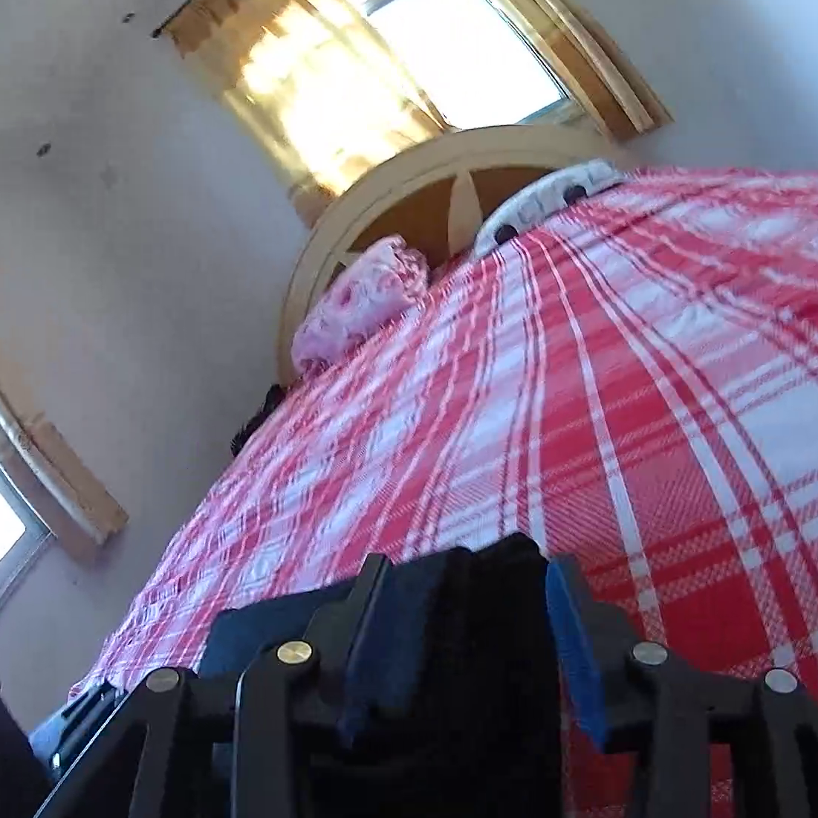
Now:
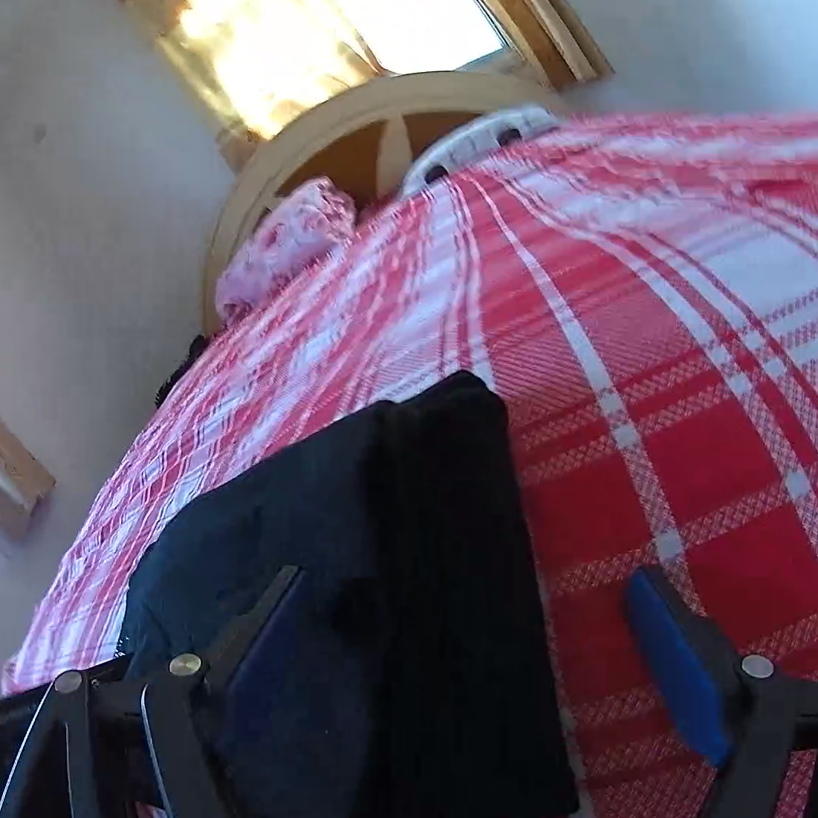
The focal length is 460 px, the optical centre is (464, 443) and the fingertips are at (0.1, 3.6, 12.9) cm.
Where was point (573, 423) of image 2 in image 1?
[606, 581]
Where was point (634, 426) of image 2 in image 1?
[655, 591]
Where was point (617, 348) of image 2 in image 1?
[651, 510]
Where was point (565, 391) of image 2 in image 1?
[603, 549]
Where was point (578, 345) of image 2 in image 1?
[619, 503]
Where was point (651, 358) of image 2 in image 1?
[679, 524]
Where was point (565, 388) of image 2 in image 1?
[602, 546]
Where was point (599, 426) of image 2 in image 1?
[626, 588]
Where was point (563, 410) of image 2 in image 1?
[599, 568]
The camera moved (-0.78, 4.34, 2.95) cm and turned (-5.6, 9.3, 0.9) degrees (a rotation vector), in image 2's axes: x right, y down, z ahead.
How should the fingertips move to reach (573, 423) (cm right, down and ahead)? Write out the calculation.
Match in image 1: (606, 581)
Lens distortion: too large to triangulate
Depth ≈ 15.0 cm
Right of the camera = (x − centre x) × depth / focal length = (573 − 464) × 15.0 / 460 = 3.6 cm
Down from the camera = (y − centre y) × depth / focal length = (423 − 443) × 15.0 / 460 = -0.7 cm
From the fingertips = (right, down, depth) − fingertips = (3.6, -0.7, 15.0) − (0.1, 3.6, 12.9) = (3.5, -4.3, 2.1) cm
Between the fingers? no
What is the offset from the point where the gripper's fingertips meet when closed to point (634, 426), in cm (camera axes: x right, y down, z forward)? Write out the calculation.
Match in image 1: (655, 591)
Lens distortion: too large to triangulate
Depth ≈ 13.6 cm
Right of the camera ≈ 5.3 cm
Down from the camera ≈ -0.5 cm
From the fingertips = (right, down, depth) − fingertips = (5.3, -0.5, 13.6) − (0.1, 3.6, 12.9) = (5.2, -4.1, 0.7) cm
Between the fingers? no
